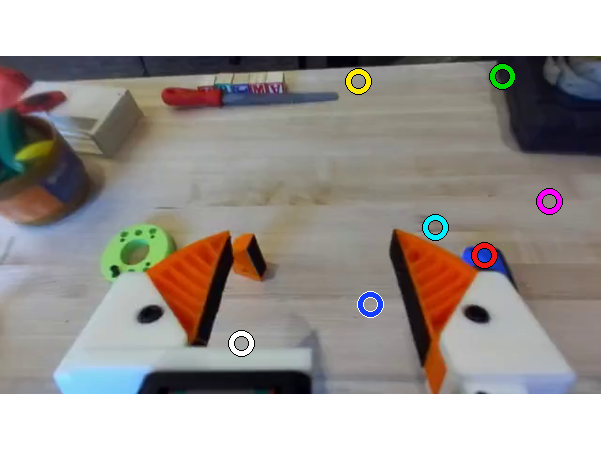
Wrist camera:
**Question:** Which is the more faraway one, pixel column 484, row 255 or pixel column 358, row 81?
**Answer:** pixel column 358, row 81

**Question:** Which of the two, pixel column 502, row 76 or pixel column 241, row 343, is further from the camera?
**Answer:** pixel column 502, row 76

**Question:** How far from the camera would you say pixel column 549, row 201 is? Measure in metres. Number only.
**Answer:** 0.460

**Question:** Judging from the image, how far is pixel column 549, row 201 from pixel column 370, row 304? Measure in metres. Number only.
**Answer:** 0.286

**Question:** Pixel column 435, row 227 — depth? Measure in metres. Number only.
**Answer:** 0.451

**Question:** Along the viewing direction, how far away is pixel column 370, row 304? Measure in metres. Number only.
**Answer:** 0.403

